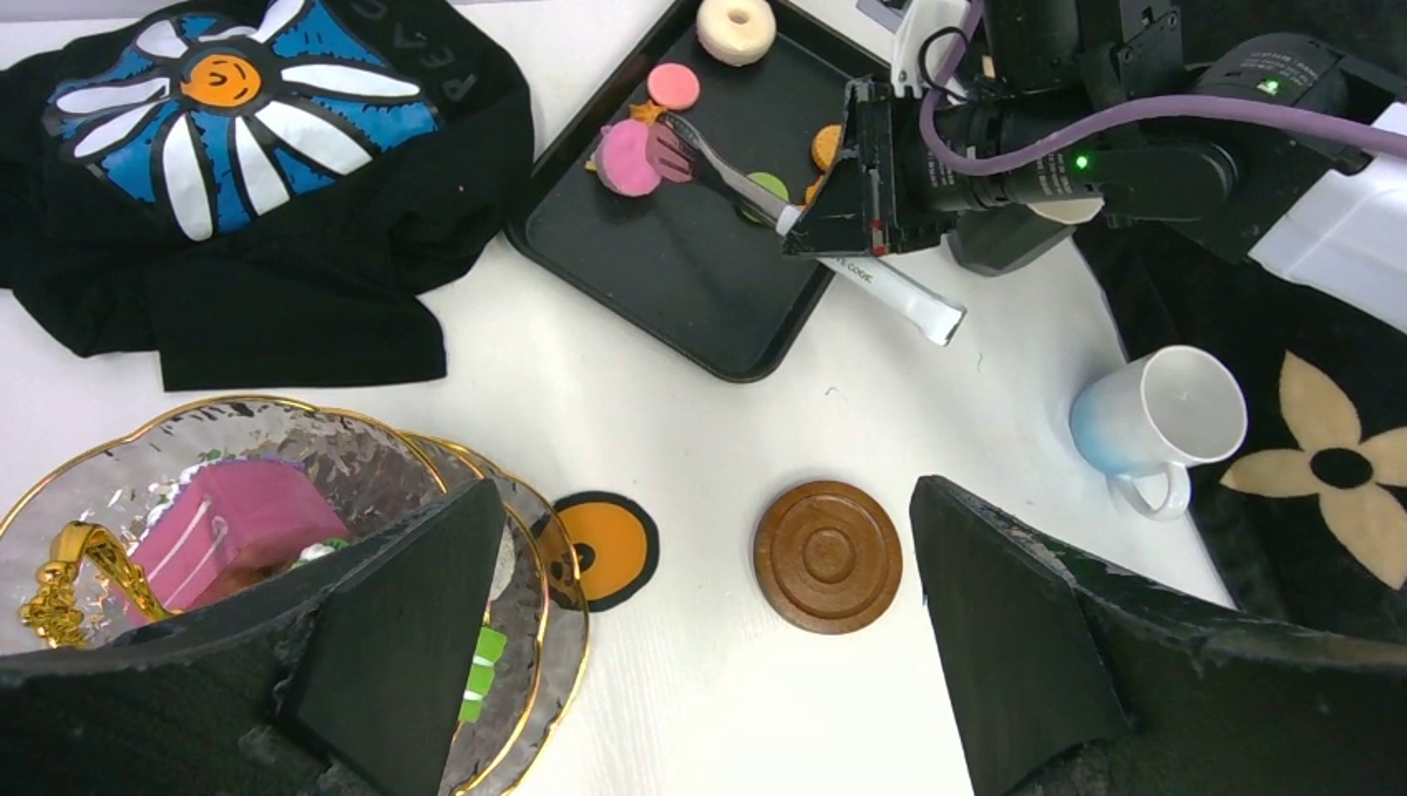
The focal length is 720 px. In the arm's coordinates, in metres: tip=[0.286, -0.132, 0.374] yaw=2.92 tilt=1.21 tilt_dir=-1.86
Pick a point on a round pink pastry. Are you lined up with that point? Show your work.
Round pink pastry: pixel (628, 174)
Spot straight below the gripper: (625, 597)
Gap right in the picture ≈ -0.009 m
Gap up in the picture ≈ 0.309 m
Picture right, in the arm's axes = (cos(yaw), sin(yaw)) = (cos(2.92), sin(2.92)) = (-0.976, 0.220)
Picture up, in the arm's axes = (-sin(yaw), cos(yaw)) = (-0.220, -0.976)
Move = gap right · picture right + gap up · picture up = -0.009 · (-0.976, 0.220) + 0.309 · (-0.220, -0.976) = (-0.059, -0.304) m
Target = tip + move = (0.286, -0.132) + (-0.059, -0.304) = (0.227, -0.436) m
Distance to move = √((-0.059)² + (-0.304)²) = 0.310 m
Lined up (within 0.02 m)? 0.310 ≥ 0.02, so no
